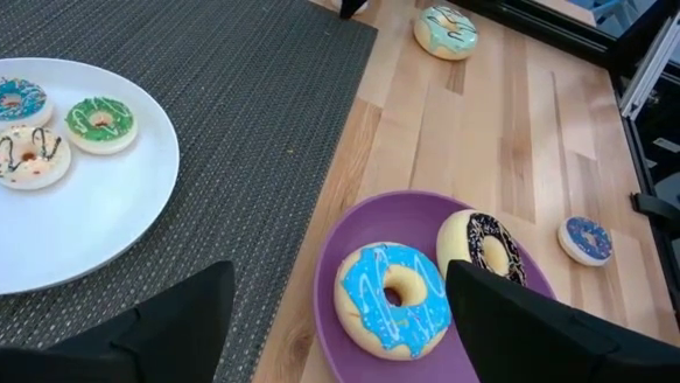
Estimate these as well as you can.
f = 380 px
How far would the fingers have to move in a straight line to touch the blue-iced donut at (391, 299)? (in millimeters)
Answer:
169 mm
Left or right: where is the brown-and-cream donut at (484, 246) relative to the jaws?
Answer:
Right
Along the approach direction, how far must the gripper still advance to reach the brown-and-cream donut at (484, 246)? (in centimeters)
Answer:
15 cm
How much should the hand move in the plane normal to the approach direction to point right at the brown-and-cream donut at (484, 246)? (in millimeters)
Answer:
117 mm to the right, then 60 mm down
